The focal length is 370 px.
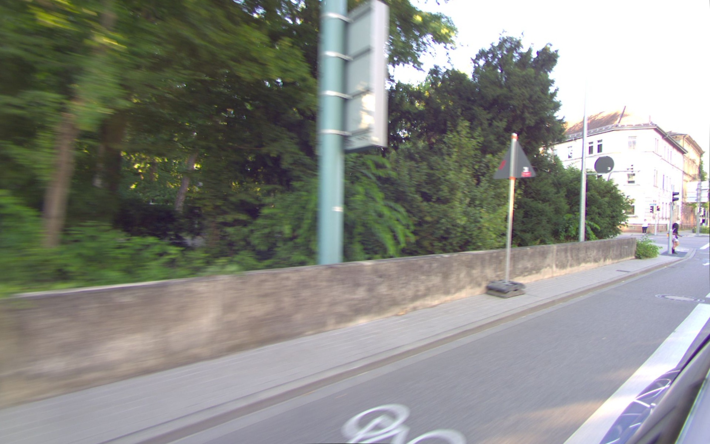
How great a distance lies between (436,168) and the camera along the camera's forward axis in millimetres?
8706

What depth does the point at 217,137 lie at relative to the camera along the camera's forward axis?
7.91m

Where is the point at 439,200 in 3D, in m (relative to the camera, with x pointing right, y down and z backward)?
(2.13, -0.40, -8.76)

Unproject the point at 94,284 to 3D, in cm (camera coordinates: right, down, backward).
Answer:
(-315, 79, -453)

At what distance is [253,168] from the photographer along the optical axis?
11.7m

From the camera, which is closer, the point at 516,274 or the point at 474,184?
the point at 516,274

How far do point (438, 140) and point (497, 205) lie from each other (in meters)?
3.26

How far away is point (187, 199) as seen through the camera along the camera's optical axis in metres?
8.34

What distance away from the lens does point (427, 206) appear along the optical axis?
857 cm

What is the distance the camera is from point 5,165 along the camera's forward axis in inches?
229

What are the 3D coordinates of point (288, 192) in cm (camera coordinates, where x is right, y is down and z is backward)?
(-118, -46, -705)

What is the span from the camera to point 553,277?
29.3 feet

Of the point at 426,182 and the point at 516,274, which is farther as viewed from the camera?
the point at 426,182

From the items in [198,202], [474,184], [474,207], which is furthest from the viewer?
[474,184]

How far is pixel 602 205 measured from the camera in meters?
14.4

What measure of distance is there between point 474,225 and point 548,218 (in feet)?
15.3

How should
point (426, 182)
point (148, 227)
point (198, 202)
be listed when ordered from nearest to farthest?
point (198, 202)
point (426, 182)
point (148, 227)

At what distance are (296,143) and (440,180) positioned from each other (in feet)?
11.2

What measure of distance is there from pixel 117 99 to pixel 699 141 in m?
87.5

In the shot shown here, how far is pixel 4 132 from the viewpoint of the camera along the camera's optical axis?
20.6 ft

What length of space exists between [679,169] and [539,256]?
6362 cm

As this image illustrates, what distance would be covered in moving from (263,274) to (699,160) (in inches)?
3466

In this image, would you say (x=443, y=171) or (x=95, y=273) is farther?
(x=443, y=171)
